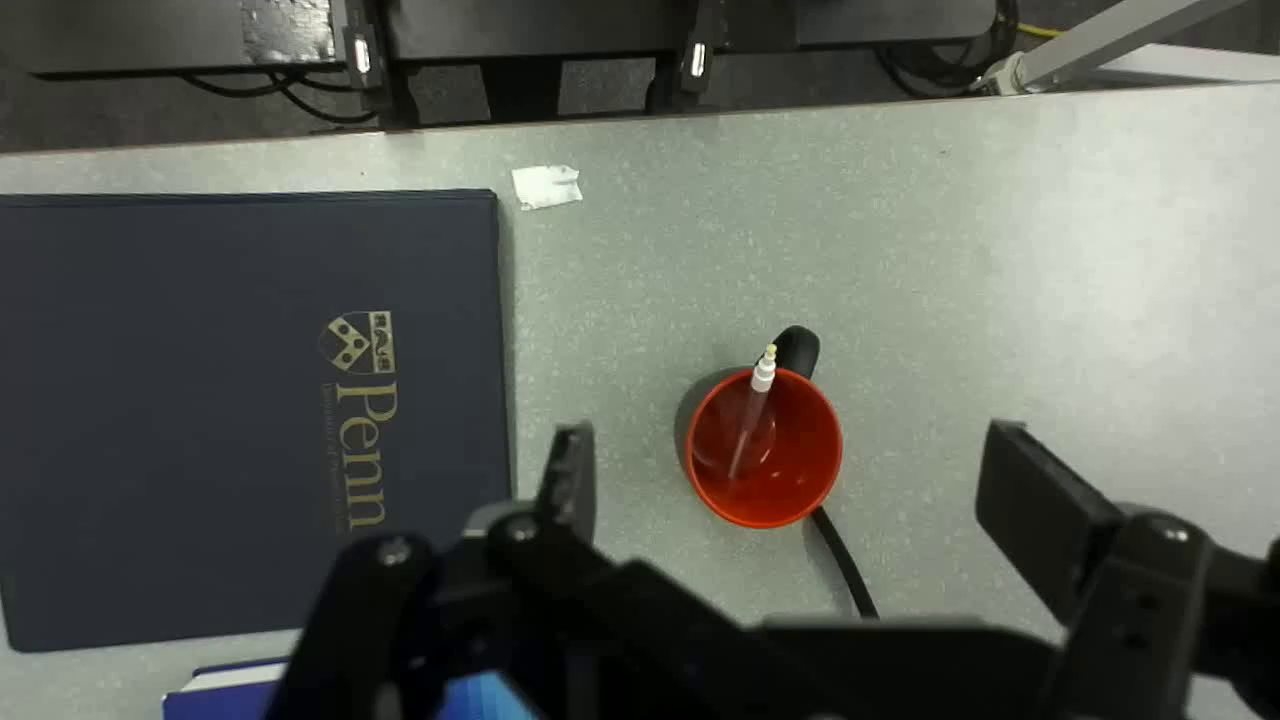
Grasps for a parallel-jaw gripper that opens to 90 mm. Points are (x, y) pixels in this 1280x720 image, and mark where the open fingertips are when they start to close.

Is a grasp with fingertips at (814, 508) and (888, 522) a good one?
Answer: No

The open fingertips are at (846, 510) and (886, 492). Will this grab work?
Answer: No

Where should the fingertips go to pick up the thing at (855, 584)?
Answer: [[822, 573], [862, 553]]

